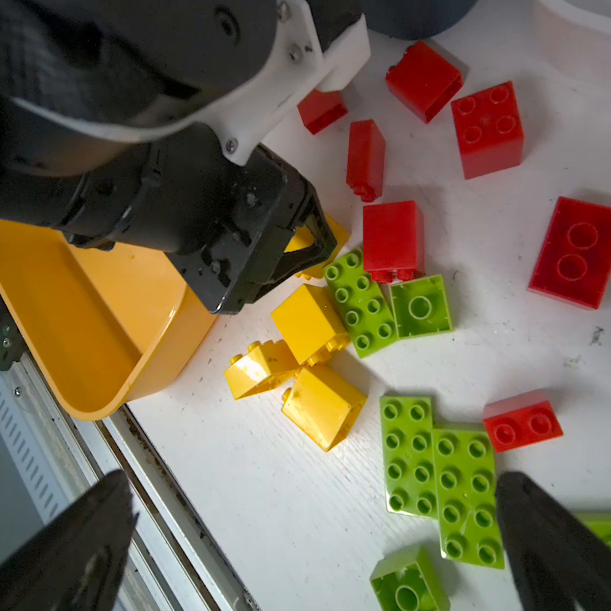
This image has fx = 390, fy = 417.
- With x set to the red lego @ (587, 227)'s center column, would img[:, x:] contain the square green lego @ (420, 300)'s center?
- No
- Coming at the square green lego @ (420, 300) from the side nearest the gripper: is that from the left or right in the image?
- Left
